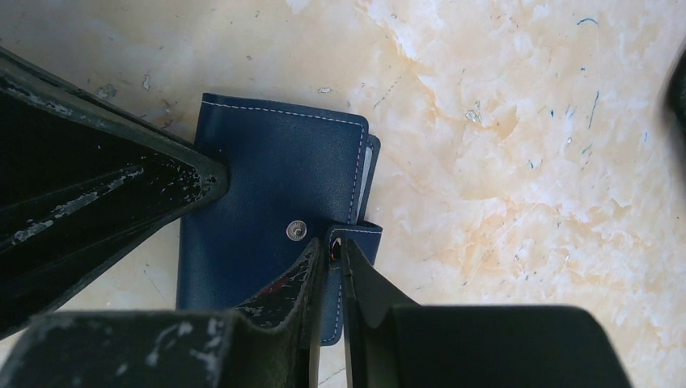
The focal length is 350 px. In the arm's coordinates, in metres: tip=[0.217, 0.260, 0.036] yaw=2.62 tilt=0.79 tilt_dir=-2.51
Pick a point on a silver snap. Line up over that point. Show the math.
Silver snap: pixel (296, 230)
Spot straight below the gripper: (331, 242)
Error right in the image ≈ -0.015 m
Error up in the image ≈ 0.005 m
Image right, in the arm's axes = (cos(yaw), sin(yaw)) = (cos(2.62), sin(2.62)) = (-0.867, 0.498)
Image up, in the arm's axes = (-sin(yaw), cos(yaw)) = (-0.498, -0.867)
Move = error right * image right + error up * image up = -0.015 * (-0.867, 0.498) + 0.005 * (-0.498, -0.867) = (0.011, -0.012) m
New position = tip + move = (0.217, 0.260) + (0.011, -0.012) = (0.228, 0.248) m
Distance to move = sqrt(0.011^2 + (-0.012)^2) = 0.016 m
Lined up to begin with (within 0.02 m)? 0.016 < 0.02, so yes
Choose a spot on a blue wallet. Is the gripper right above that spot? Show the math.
Blue wallet: pixel (298, 151)
Spot straight below the gripper: (331, 242)
Error right in the image ≈ -0.014 m
Error up in the image ≈ 0.039 m
Image right, in the arm's axes = (cos(yaw), sin(yaw)) = (cos(2.62), sin(2.62)) = (-0.867, 0.498)
Image up, in the arm's axes = (-sin(yaw), cos(yaw)) = (-0.498, -0.867)
Move = error right * image right + error up * image up = -0.014 * (-0.867, 0.498) + 0.039 * (-0.498, -0.867) = (-0.007, -0.041) m
New position = tip + move = (0.217, 0.260) + (-0.007, -0.041) = (0.210, 0.219) m
Distance to move = sqrt((-0.007)^2 + (-0.041)^2) = 0.042 m
Lined up (within 0.02 m)? 0.042 >= 0.02, so no
